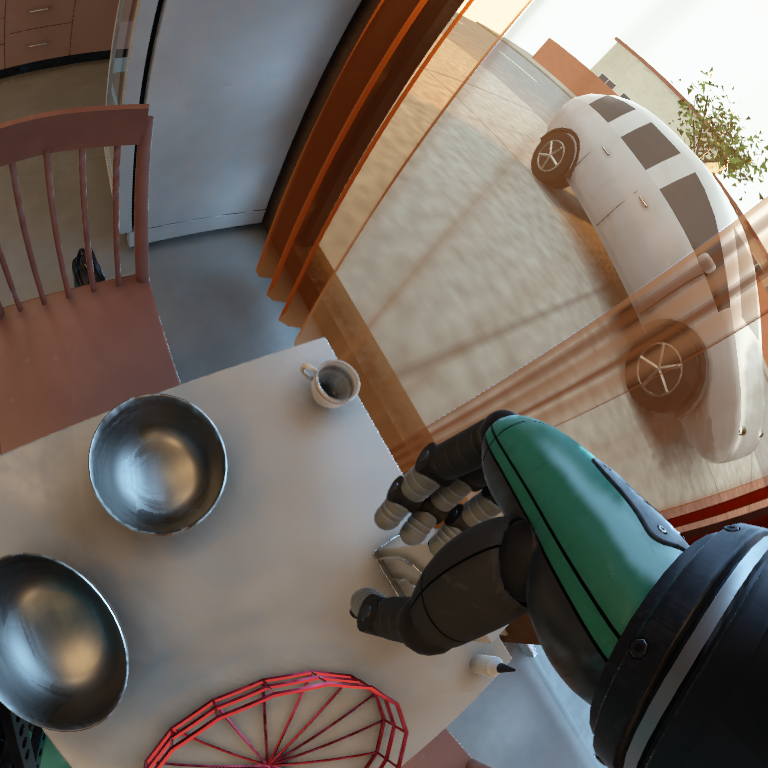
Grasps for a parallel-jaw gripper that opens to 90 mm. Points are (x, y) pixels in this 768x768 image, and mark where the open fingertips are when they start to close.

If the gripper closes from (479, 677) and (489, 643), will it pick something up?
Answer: No

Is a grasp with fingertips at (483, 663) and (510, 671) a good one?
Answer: Yes

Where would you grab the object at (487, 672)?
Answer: [[491, 684], [501, 650]]

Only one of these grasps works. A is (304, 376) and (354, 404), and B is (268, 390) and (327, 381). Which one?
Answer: A

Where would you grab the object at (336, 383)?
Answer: [[307, 369], [352, 409]]

